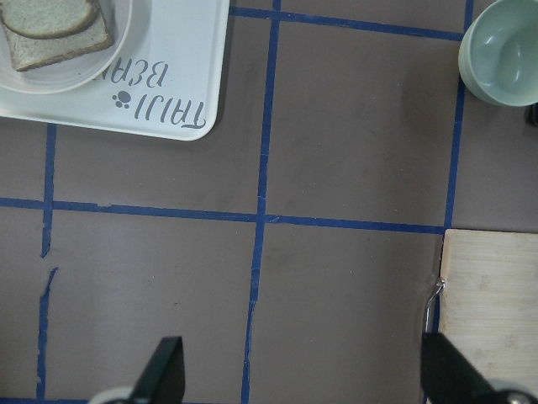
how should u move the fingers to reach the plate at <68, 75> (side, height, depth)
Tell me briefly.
24.1 centimetres left, 17.5 centimetres up and 29.6 centimetres forward, gripper frame.
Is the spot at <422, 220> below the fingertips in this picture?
No.
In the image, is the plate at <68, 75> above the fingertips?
Yes.
